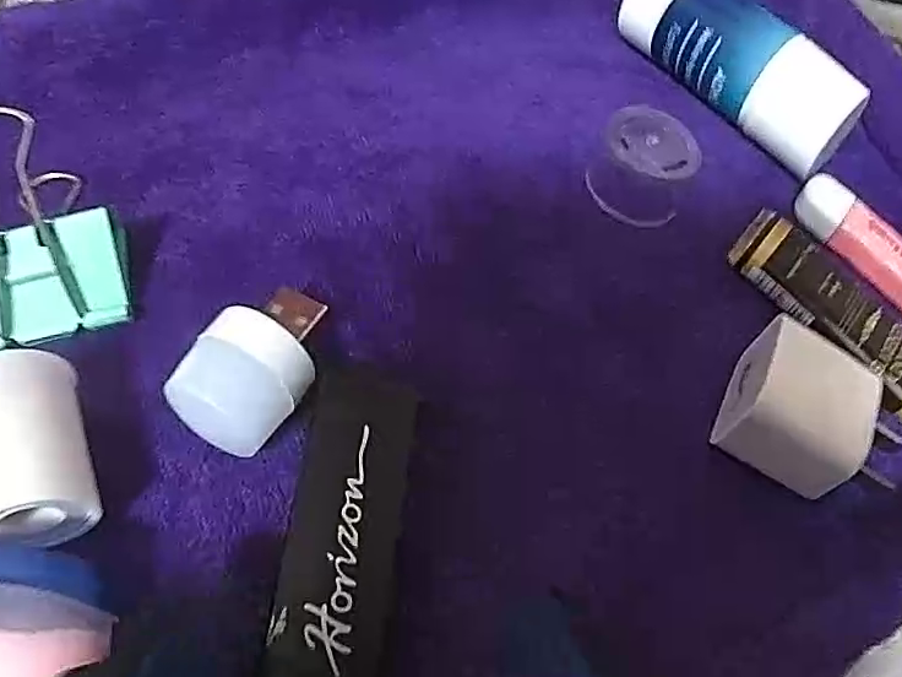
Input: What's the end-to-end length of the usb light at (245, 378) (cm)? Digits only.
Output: 3.7
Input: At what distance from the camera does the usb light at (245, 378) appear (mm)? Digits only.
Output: 139
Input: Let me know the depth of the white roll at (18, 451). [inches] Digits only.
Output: 5.0
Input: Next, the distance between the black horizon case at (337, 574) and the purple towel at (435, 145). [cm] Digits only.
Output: 11.7
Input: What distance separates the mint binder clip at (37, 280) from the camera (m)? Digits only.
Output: 0.156
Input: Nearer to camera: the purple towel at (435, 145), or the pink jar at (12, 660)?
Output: pink jar
